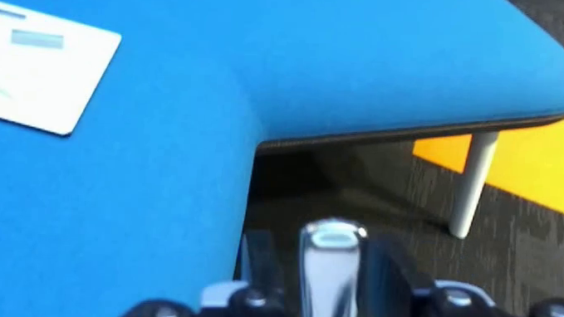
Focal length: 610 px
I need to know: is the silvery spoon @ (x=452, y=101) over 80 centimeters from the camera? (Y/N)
not visible
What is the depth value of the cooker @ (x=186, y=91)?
no cooker in this image
